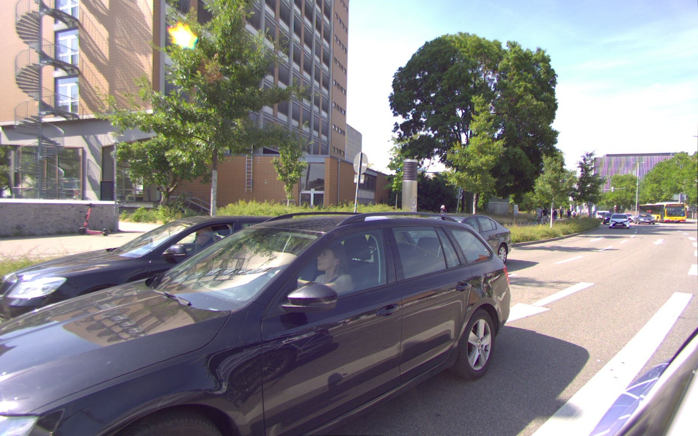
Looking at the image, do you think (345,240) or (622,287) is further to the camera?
(622,287)

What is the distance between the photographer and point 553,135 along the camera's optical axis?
33.0 meters

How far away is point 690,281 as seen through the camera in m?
7.76

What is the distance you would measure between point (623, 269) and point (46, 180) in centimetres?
3564

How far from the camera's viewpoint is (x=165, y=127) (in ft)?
24.4

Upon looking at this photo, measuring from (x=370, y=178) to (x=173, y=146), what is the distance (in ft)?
97.7

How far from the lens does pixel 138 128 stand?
24.2ft

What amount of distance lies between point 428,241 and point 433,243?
7cm

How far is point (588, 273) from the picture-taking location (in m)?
8.94

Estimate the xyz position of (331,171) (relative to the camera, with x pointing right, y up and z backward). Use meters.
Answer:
(-0.96, 3.10, -27.43)

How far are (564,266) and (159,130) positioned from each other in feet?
34.9

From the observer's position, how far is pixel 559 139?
33.1 meters

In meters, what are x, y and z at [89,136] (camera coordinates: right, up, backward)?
(-20.14, 5.88, -28.52)

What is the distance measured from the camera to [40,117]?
2703 centimetres

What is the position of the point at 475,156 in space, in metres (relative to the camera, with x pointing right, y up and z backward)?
(5.57, 2.36, -15.36)

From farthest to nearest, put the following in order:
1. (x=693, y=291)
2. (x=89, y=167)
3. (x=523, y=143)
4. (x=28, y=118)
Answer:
(x=523, y=143) > (x=89, y=167) > (x=28, y=118) > (x=693, y=291)

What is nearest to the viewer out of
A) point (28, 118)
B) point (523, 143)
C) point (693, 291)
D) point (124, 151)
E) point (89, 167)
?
point (693, 291)

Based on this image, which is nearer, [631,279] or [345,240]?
[345,240]

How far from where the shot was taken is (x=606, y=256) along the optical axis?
494 inches

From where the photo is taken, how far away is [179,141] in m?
7.87

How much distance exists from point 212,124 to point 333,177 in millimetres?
20864

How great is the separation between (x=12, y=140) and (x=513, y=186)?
4778 cm

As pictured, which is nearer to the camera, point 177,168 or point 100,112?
point 100,112
